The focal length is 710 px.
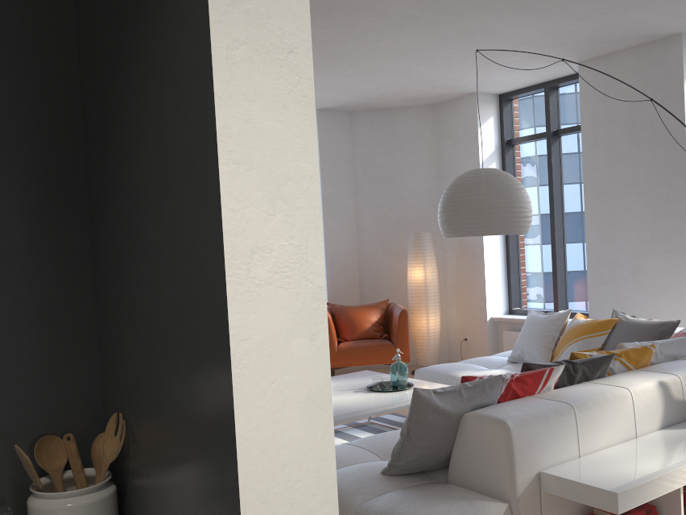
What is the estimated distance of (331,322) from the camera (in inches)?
278

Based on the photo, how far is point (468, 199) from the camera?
14.2 feet

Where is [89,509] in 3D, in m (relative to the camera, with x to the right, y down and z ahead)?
(-0.44, 0.44, 1.24)

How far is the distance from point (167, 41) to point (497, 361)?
5.16m

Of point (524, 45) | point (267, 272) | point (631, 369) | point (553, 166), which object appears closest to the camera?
point (267, 272)

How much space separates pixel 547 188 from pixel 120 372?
6.72m

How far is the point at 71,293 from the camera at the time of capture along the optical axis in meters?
1.38

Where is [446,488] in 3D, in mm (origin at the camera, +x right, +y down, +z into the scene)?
(422, 942, 2878)

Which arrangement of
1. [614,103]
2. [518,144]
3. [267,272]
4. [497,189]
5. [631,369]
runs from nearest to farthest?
[267,272] → [631,369] → [497,189] → [614,103] → [518,144]

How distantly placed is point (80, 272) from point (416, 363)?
21.9ft

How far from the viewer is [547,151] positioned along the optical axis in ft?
23.8

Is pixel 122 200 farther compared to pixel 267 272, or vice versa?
pixel 122 200

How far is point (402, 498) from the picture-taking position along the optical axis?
2798mm

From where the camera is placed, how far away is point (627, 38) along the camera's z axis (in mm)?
5774

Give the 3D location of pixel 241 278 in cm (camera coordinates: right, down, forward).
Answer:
(-13, 3, 92)

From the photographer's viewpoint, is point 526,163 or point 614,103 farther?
point 526,163

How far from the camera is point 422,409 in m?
2.91

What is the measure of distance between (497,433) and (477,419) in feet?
0.40

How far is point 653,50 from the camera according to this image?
232 inches

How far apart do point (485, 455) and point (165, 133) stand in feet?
7.35

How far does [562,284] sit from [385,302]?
72.7 inches

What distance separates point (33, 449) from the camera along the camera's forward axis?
1338 mm

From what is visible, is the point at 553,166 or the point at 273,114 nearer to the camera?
the point at 273,114
